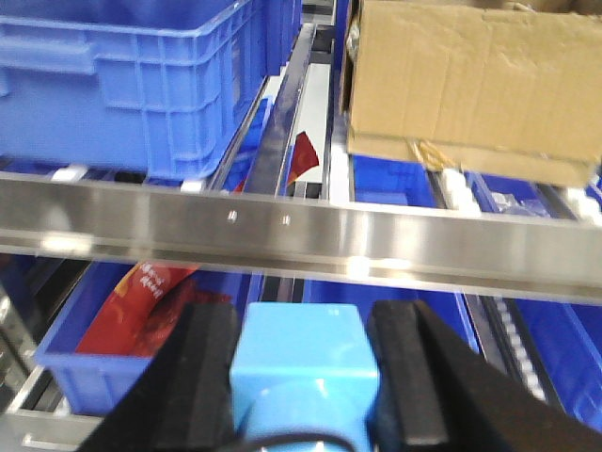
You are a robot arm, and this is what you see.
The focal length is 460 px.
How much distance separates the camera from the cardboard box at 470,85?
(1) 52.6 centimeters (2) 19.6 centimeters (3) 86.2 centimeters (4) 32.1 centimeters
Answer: (1)
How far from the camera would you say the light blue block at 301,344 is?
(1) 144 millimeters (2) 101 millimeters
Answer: (2)
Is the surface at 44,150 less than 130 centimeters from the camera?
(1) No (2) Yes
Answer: (2)
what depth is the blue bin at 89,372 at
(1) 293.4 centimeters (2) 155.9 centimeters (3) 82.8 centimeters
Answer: (3)
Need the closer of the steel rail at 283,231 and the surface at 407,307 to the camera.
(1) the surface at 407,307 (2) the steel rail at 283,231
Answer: (1)
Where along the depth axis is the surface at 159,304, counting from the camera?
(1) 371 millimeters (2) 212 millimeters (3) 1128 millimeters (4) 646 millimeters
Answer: (3)
